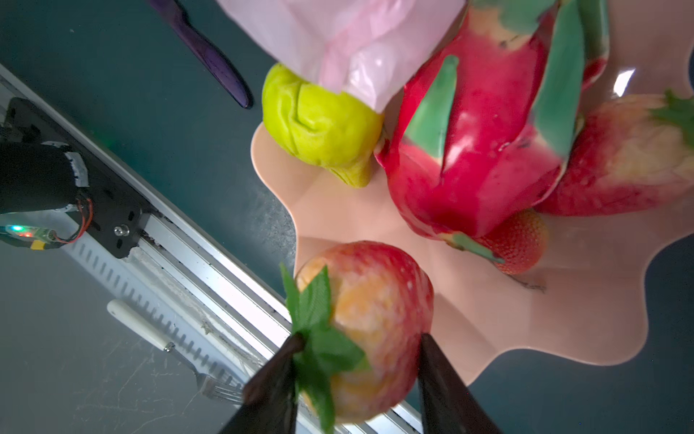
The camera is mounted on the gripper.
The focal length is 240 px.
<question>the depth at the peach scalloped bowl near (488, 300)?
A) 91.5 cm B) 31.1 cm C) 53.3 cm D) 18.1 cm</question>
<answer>D</answer>
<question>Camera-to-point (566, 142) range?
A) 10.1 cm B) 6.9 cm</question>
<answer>A</answer>
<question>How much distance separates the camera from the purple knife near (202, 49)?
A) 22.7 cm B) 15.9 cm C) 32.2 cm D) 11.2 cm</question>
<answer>A</answer>
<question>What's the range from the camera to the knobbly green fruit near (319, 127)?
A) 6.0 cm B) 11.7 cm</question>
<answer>B</answer>
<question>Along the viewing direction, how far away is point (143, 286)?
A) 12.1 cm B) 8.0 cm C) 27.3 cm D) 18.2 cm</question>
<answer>C</answer>
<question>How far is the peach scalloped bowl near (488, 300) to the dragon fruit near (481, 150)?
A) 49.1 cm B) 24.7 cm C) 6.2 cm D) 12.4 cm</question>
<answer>D</answer>
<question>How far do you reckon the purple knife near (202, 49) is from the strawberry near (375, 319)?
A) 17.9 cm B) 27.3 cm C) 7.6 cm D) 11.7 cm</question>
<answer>B</answer>
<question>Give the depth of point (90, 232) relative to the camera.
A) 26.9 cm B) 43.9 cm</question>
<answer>A</answer>
